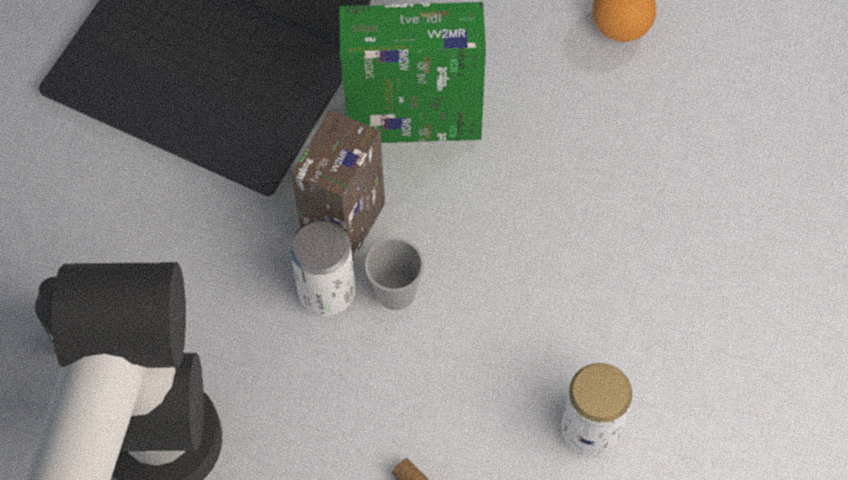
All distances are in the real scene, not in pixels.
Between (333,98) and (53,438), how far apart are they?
2.023 ft

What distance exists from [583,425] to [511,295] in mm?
223

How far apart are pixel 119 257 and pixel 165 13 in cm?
33.4

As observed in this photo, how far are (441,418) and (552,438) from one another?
12.5cm

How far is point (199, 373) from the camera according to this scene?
1.640m

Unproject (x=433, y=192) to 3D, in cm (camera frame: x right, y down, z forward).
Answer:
(1.1, -5.6, 186.4)

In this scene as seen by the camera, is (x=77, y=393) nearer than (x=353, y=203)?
Yes

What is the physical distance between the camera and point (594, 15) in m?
1.921

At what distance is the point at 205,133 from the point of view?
188.8 cm

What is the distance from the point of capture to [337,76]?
75.63 inches

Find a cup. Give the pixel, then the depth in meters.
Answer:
[394, 272], 1.808 meters

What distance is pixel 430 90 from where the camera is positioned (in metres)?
1.786

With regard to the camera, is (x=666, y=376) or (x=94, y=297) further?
(x=666, y=376)

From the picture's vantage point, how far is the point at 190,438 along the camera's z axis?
5.187ft

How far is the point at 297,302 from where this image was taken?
180.3 centimetres

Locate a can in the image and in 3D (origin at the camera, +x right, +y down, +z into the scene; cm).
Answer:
[323, 267], at (-10.8, 3.0, 168.8)

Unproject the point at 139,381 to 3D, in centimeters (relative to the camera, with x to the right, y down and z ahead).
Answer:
(-27.3, 13.6, 150.1)

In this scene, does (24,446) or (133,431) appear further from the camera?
(24,446)

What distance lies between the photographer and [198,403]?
1630 millimetres
